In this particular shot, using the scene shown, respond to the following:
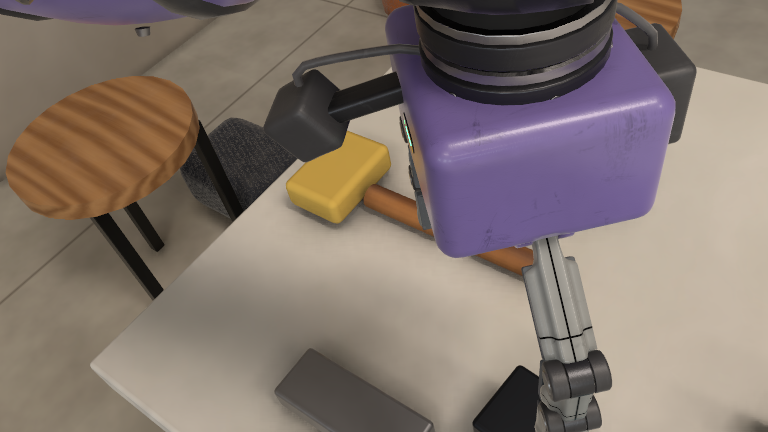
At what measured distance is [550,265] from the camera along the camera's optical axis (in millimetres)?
237

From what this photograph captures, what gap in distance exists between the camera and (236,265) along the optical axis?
668mm

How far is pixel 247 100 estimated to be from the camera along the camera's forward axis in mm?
2190

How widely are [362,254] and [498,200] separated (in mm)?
445

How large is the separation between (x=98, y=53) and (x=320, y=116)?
226.0 cm

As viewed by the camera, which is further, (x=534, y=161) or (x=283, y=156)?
(x=283, y=156)

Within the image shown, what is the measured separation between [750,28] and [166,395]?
82.67 inches

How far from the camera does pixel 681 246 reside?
598 millimetres

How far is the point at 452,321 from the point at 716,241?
0.830 ft

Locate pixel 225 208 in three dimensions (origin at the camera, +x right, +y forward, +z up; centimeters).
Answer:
(-39.9, 164.2, 1.9)

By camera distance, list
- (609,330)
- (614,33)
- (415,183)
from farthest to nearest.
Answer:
(609,330) → (415,183) → (614,33)

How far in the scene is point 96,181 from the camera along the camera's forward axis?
1270 mm

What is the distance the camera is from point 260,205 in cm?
71.9

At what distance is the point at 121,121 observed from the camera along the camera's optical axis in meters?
1.377

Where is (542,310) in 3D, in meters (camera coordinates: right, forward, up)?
(0.058, 0.240, -0.035)

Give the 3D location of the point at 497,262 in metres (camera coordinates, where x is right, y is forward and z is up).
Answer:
(0.105, 0.602, -0.043)

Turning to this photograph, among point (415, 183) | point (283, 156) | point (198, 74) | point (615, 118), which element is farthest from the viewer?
point (198, 74)

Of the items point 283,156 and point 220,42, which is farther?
point 220,42

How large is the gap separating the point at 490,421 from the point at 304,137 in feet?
0.967

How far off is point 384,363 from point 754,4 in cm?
210.3

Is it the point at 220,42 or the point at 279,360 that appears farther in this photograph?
the point at 220,42

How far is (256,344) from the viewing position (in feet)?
1.973

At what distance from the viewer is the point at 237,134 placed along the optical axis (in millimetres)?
1794
